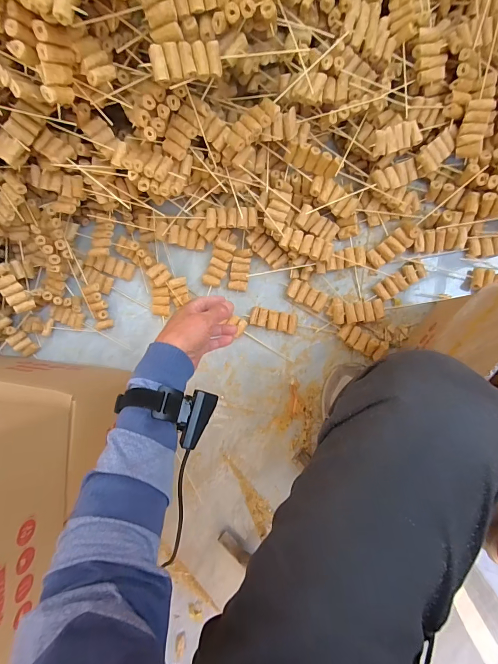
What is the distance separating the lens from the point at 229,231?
67.8 centimetres

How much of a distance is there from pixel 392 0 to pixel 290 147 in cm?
27.9

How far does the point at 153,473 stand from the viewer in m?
0.333

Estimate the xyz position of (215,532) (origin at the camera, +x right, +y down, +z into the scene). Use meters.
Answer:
(-0.071, 0.426, 0.726)

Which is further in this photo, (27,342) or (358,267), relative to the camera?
(27,342)

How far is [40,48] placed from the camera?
1.342ft

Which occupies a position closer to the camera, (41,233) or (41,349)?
(41,233)

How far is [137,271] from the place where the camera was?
2.398ft

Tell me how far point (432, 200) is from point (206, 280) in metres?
0.449

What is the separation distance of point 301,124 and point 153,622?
668 mm

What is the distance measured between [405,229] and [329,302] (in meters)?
0.186

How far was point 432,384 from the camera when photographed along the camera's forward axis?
22.2 cm

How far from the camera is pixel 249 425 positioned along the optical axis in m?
0.728

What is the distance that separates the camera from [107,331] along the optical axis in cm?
74.7

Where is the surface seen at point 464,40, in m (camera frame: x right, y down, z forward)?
(0.334, -0.453, 0.529)

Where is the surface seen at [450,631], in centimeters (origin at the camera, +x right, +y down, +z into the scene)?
(39.5, 58.8, 67.0)

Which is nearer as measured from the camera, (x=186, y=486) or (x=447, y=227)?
(x=447, y=227)

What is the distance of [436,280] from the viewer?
0.646 metres

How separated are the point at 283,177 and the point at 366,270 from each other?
233mm

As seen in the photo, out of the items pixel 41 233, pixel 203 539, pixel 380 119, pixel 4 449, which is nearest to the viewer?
pixel 4 449

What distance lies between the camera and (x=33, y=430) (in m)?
0.448

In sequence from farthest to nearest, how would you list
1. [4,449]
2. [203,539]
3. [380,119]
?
[203,539], [380,119], [4,449]

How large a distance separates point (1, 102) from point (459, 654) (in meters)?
1.259
